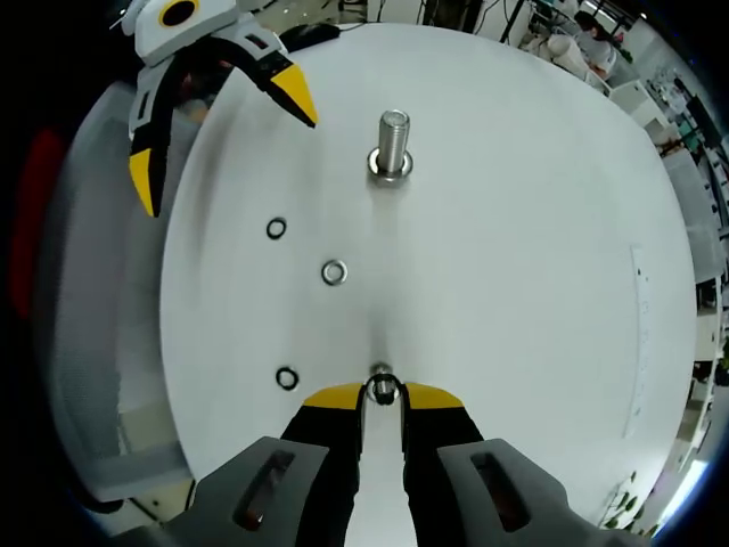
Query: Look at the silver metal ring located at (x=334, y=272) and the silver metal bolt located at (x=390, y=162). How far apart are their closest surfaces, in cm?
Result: Around 7 centimetres
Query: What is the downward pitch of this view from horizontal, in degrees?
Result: Around 80°
